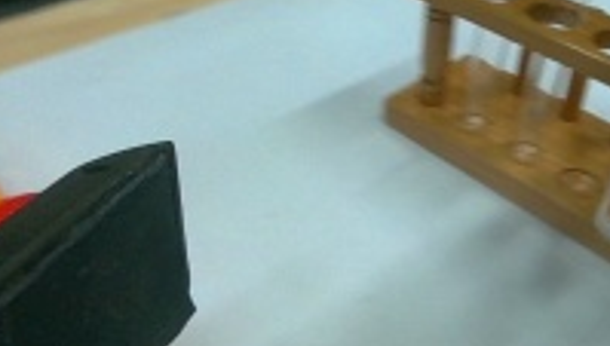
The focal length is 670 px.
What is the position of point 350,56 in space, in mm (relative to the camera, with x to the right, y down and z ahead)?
(28, -68, 390)

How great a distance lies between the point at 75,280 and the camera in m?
0.07

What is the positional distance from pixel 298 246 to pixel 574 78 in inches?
5.83

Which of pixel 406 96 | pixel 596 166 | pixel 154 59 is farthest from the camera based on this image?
pixel 154 59

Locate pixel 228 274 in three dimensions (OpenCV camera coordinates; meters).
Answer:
(-0.028, 0.039, 0.271)

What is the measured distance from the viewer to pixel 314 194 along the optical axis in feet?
0.99

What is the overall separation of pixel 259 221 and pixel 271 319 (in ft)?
0.17

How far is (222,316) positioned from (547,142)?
16.2 cm

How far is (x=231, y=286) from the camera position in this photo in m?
0.27

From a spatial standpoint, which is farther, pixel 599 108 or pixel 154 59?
pixel 154 59

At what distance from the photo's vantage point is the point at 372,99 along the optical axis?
355 millimetres

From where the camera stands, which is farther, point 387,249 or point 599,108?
point 599,108

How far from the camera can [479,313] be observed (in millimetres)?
246

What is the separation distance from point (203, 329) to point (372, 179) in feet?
0.33

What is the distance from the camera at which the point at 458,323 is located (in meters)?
0.24

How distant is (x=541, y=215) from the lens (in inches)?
10.97

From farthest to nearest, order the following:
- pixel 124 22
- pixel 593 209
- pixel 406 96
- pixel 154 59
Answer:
pixel 124 22 > pixel 154 59 > pixel 406 96 > pixel 593 209

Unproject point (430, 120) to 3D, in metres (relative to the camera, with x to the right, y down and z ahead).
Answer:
(0.060, -0.025, 0.313)

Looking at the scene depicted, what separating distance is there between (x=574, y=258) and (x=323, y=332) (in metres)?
0.11

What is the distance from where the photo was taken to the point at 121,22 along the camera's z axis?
466 mm

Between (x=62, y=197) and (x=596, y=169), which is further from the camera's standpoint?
(x=596, y=169)

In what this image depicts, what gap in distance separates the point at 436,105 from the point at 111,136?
0.16m

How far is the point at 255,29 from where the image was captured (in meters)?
0.42
